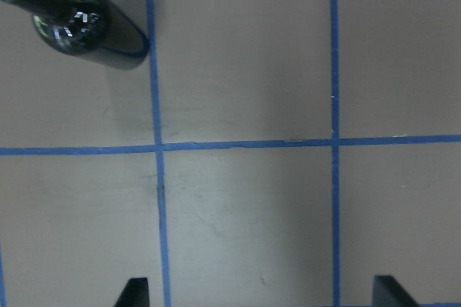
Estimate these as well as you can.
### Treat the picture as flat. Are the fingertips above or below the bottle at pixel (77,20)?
Below

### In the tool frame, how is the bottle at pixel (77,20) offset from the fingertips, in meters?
Left: 0.144 meters, up: 0.155 meters and forward: 0.173 meters

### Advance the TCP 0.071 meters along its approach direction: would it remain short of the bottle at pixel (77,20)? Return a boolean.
True

